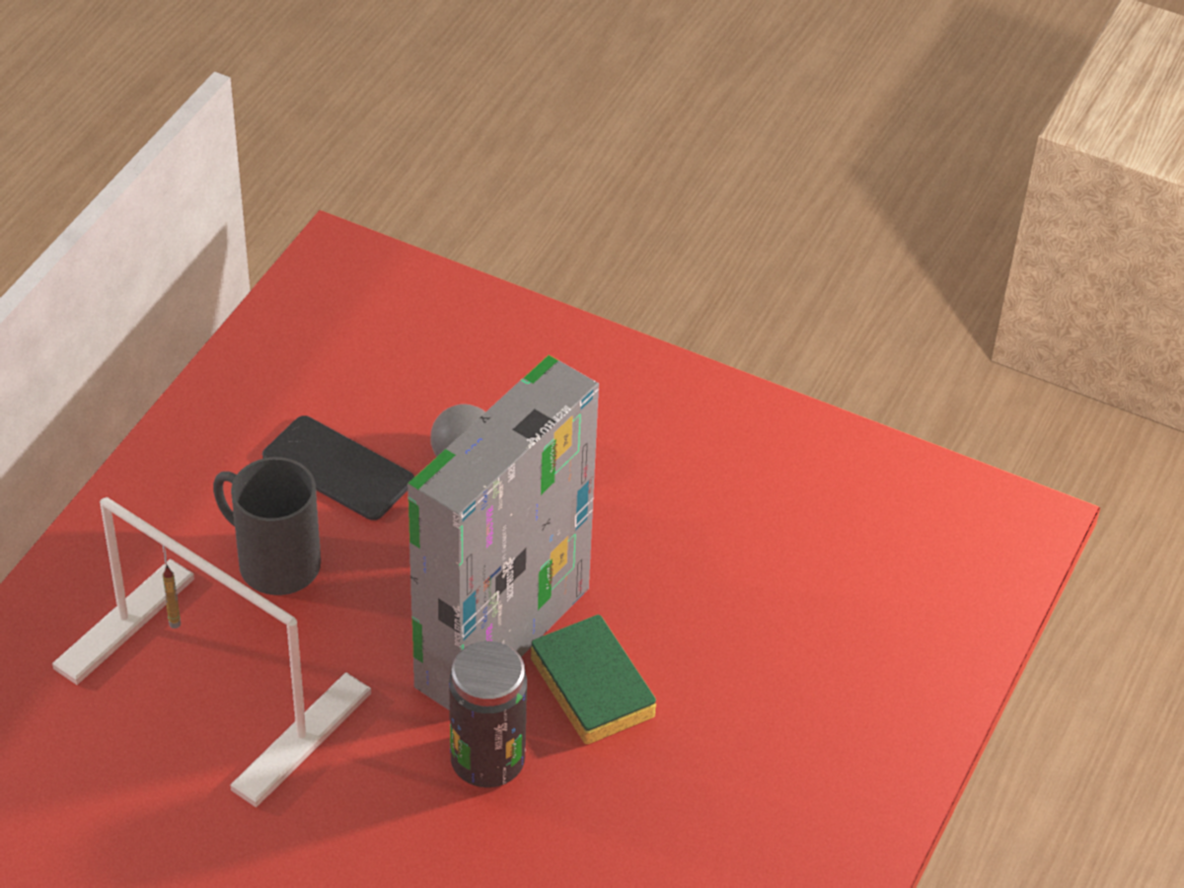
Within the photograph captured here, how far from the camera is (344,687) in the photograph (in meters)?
2.43

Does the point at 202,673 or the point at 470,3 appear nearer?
the point at 202,673

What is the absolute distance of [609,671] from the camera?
95.78 inches

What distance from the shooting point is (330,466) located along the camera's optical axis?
8.581 ft

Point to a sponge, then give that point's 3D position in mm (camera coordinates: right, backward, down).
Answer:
[593,679], at (1, -2426, 218)

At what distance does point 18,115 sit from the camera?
4.11 meters

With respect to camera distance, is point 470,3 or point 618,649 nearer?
point 618,649

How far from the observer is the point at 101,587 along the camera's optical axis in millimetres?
2514

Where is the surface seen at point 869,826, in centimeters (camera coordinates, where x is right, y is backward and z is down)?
(25.0, -236.0, 34.4)

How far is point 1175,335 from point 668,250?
2.561 feet

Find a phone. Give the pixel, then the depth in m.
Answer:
[342, 467], 2.615 m

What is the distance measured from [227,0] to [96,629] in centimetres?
206.5

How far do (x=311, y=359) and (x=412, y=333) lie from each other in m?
0.11

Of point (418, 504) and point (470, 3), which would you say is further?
point (470, 3)

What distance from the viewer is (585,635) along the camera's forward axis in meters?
2.46

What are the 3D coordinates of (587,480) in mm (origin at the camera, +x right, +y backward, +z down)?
(-4, -2399, 33)

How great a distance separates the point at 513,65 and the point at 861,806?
211.2cm

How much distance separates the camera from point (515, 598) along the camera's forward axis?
2.39 metres

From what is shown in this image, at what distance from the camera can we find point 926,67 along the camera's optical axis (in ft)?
13.97
